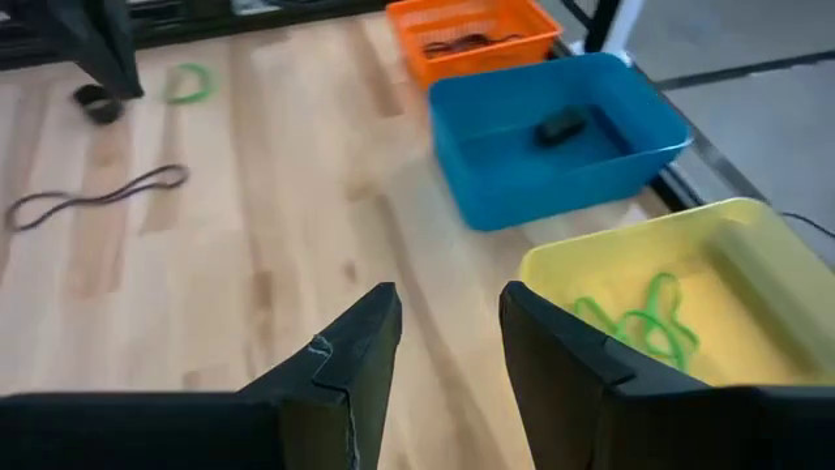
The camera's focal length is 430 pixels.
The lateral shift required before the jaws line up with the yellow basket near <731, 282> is 227mm right.
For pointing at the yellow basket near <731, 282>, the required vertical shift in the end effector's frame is down.
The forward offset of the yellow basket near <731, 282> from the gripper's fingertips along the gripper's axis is 186mm.
